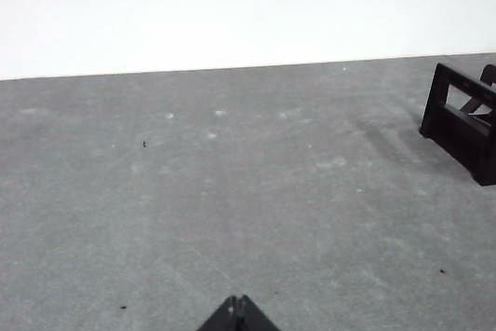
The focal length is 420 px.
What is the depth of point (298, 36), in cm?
70.3
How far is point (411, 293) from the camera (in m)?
0.280
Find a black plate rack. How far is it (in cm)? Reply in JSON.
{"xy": [477, 120], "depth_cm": 40.7}
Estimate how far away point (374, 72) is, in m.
0.673
